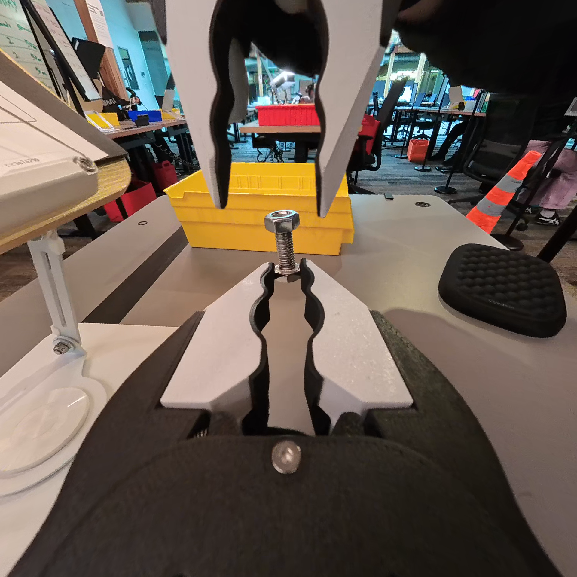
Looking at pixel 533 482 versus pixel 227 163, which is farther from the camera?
pixel 533 482

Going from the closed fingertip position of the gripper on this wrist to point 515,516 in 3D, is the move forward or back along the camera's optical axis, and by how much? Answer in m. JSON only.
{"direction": "back", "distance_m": 0.107}

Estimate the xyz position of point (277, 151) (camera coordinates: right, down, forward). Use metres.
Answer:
(-0.154, -1.883, 3.316)

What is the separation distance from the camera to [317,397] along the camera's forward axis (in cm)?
7.2

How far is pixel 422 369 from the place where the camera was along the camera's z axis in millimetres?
72

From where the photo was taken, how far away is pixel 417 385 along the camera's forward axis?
0.220 ft

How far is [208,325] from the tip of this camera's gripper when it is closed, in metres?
0.076

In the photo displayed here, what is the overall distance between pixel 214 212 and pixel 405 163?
15.724 feet

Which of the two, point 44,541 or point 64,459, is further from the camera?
point 64,459

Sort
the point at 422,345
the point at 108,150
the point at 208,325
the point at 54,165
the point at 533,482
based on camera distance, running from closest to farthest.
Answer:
the point at 208,325
the point at 54,165
the point at 533,482
the point at 108,150
the point at 422,345

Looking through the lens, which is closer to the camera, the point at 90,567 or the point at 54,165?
the point at 90,567

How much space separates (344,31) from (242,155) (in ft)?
17.475

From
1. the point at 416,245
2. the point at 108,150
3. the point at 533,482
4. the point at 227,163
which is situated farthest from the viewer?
the point at 416,245

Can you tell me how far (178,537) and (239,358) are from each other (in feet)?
0.133

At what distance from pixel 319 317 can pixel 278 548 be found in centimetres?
6.5

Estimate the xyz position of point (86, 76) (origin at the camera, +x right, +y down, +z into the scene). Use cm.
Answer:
(-88.6, -92.8, 105.9)

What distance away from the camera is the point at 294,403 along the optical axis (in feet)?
0.697

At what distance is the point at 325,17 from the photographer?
0.086 m

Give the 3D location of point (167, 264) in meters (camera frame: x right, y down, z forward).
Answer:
(-0.197, -0.039, 0.395)

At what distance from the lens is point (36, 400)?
0.675 feet

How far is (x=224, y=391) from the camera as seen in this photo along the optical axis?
0.214ft

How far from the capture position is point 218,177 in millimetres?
116

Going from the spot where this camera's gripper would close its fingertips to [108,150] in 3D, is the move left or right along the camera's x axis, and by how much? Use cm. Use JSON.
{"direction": "left", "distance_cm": 14.9}

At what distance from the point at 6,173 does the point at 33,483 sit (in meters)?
0.194

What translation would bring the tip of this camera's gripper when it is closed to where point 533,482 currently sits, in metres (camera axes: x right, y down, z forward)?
(0.168, 0.149, 0.014)

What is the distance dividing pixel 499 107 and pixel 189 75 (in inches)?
112.46

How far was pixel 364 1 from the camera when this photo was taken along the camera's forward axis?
0.270 feet
